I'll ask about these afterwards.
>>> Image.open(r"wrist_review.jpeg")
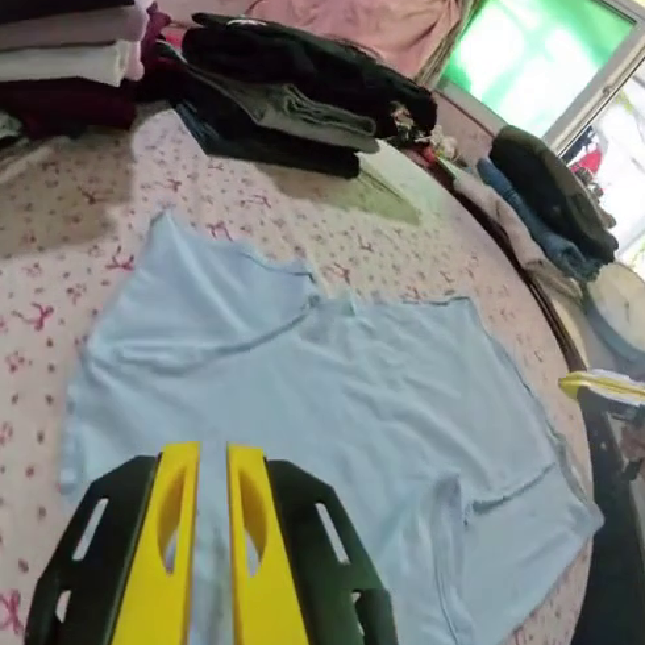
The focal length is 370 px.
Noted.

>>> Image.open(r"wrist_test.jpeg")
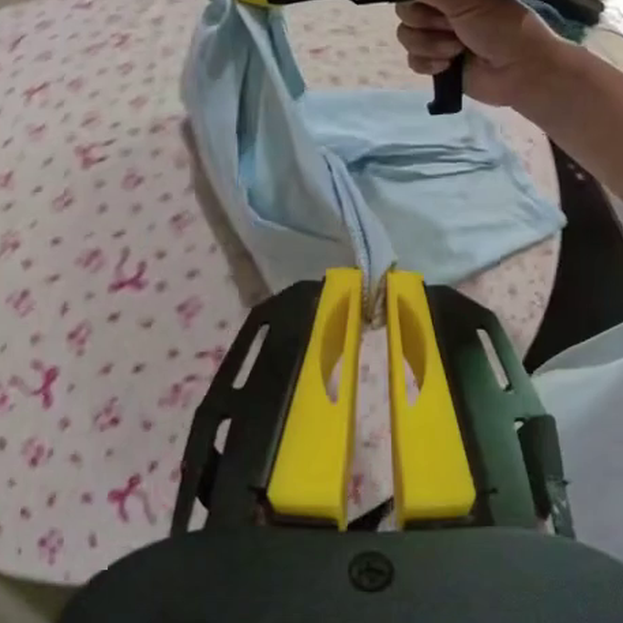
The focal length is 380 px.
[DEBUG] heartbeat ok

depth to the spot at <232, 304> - 259mm
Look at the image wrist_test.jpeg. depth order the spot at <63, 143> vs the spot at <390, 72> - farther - the spot at <390, 72>
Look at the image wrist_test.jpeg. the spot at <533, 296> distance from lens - 383mm
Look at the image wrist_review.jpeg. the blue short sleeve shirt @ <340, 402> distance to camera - 290mm
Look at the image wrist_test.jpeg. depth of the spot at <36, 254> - 216mm
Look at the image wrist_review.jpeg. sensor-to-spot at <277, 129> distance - 486mm
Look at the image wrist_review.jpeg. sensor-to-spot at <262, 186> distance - 458mm
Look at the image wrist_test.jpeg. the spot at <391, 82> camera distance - 407mm
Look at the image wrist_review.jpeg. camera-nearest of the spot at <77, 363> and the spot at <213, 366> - the spot at <77, 363>
